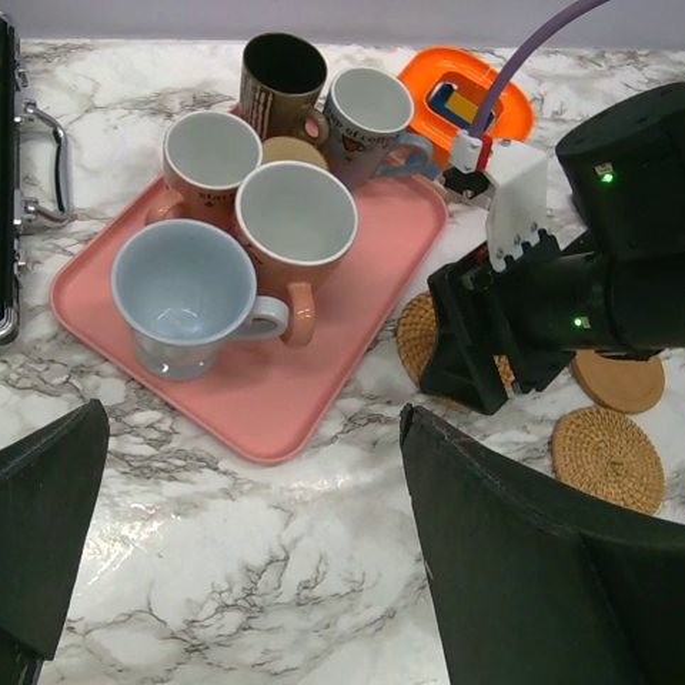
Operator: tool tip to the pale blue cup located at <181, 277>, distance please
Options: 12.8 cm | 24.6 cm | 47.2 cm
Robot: 24.6 cm
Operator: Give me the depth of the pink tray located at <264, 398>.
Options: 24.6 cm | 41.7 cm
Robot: 41.7 cm
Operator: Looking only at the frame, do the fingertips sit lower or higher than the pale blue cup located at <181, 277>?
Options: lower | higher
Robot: lower
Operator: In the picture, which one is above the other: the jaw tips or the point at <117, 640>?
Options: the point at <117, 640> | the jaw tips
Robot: the jaw tips
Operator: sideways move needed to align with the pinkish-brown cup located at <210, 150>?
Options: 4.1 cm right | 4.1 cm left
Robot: 4.1 cm left
